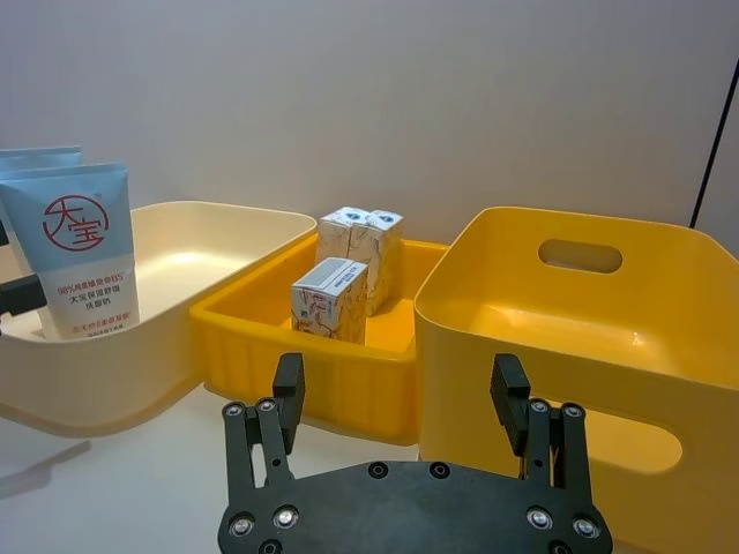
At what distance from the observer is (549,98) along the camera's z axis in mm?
432

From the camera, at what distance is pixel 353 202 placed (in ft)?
1.788

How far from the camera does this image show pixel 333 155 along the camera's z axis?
1.752 feet

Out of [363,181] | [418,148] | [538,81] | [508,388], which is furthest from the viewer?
[363,181]

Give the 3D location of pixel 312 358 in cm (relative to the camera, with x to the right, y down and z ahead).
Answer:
(-4.0, 5.5, 30.8)

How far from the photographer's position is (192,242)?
2.075 ft

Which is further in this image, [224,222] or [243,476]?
[224,222]

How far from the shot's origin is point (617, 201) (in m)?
0.443

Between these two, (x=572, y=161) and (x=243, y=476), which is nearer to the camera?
(x=243, y=476)

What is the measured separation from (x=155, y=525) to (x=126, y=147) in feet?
1.814

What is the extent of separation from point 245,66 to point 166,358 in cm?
36.9

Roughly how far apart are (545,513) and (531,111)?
41.4cm

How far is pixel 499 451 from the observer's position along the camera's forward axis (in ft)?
0.804

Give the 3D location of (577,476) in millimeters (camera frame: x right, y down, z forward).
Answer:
(59, 57, 128)

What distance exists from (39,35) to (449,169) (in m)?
0.597

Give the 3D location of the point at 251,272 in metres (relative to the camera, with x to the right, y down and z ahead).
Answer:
(-0.108, -0.004, 0.409)

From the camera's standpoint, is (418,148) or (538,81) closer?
(538,81)

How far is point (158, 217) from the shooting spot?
605mm

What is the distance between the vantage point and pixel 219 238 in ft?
2.040

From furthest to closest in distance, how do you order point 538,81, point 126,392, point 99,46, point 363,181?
point 99,46 > point 363,181 > point 538,81 > point 126,392

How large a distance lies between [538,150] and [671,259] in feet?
0.536

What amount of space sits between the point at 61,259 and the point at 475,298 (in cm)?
36.9

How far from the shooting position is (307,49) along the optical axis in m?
0.499
